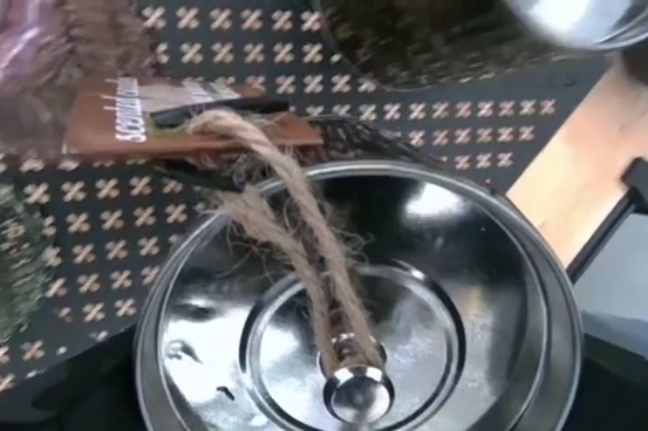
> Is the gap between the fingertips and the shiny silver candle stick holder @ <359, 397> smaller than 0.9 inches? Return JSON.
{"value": false}
